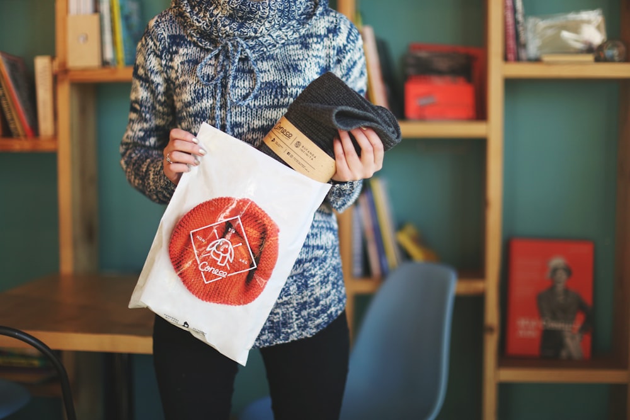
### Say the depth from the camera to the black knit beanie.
approximately 1.40 m

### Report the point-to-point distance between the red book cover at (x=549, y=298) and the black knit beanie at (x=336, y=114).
approximately 1.34 m

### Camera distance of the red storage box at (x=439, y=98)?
approximately 2.39 m

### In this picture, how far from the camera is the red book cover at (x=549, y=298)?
approximately 2.50 m

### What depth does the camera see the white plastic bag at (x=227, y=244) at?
approximately 1.40 m

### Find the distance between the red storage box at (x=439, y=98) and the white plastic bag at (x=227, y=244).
approximately 1.16 m

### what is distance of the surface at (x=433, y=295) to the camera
approximately 2.20 m

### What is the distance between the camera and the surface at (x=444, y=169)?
approximately 2.62 m

